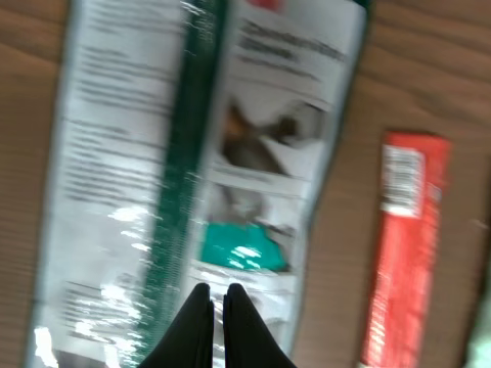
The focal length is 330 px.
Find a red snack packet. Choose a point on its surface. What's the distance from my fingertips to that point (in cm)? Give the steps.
Where the fingertips would meet: at (211, 301), depth: about 9.5 cm
Red snack packet: at (415, 152), depth: about 16.8 cm
Forward = object depth - fingertip depth = 16.8 - 9.5 = 7.3 cm
Right of the fingertips: about 10.3 cm
Down from the fingertips: about -5.0 cm
Total distance = sqrt(forward^2 + right^2 + down^2) = sqrt(7.3^2 + 10.3^2 + (-5.0)^2) = 13.6 cm
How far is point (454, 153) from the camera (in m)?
0.169
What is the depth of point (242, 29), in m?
0.158
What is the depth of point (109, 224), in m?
0.170
